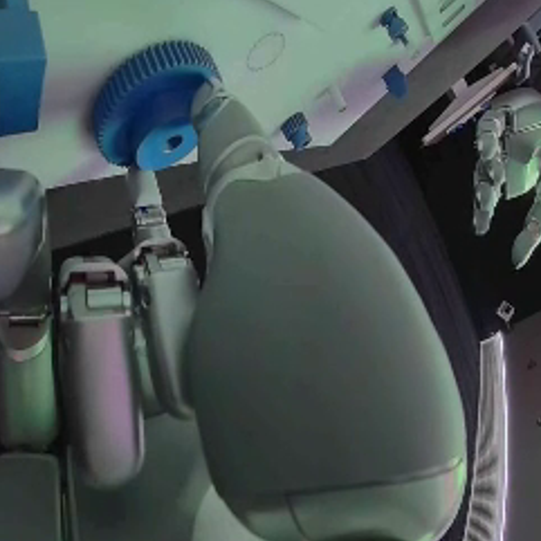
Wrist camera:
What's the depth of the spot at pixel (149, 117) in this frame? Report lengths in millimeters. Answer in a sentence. The camera sees the spot at pixel (149, 117) at a depth of 103 millimeters.
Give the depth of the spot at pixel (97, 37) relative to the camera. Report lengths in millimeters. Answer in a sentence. The spot at pixel (97, 37) is at a depth of 75 millimeters.
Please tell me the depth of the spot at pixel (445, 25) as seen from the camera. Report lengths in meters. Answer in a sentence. From the viewpoint of this photo, the spot at pixel (445, 25) is 0.215 meters away.
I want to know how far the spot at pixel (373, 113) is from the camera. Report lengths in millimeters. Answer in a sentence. The estimated depth of the spot at pixel (373, 113) from the camera is 382 millimeters.
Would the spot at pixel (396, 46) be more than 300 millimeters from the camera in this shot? No.
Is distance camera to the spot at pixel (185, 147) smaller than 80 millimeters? No.
